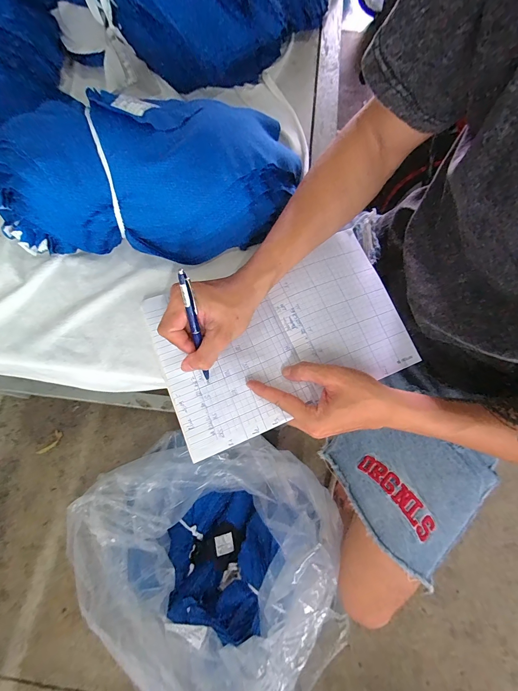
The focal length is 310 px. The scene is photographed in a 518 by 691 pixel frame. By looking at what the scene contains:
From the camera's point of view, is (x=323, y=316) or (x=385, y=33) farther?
(x=323, y=316)

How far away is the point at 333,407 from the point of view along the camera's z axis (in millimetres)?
321

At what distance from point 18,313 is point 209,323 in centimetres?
26.0

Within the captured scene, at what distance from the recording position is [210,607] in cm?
67.1

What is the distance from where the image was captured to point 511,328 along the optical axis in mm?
294

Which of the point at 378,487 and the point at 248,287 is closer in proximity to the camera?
the point at 248,287

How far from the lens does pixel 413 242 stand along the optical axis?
405 millimetres

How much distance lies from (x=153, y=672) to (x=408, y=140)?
0.82 m

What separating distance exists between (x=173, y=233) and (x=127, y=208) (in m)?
0.06

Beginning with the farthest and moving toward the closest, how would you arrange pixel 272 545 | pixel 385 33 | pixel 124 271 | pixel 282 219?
1. pixel 272 545
2. pixel 124 271
3. pixel 282 219
4. pixel 385 33

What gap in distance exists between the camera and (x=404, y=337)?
1.325 ft

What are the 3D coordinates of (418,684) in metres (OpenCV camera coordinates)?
(0.434, 0.922, 0.841)

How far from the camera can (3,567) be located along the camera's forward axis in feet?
2.91

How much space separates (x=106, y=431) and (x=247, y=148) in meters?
0.96

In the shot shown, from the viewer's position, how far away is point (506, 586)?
2.976 ft

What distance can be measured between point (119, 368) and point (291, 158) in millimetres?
361

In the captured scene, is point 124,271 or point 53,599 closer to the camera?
point 124,271

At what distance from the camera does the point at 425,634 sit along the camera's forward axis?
2.876 ft

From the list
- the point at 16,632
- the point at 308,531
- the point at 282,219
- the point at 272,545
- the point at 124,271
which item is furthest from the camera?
the point at 16,632

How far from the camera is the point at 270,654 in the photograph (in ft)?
1.36

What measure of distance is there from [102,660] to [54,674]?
0.12 metres

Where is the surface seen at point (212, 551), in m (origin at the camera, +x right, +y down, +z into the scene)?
(-0.112, 0.494, 0.741)

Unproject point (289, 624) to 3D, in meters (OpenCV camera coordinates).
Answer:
(0.042, 0.389, 0.431)
